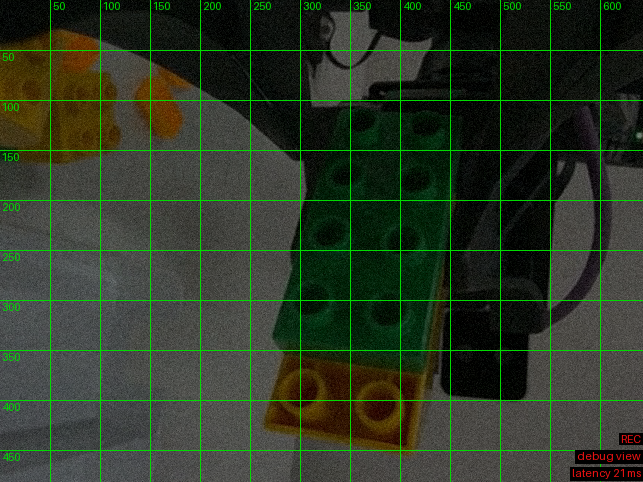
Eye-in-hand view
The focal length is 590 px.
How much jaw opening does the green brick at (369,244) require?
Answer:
around 3 cm
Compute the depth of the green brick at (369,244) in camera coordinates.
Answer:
around 12 cm
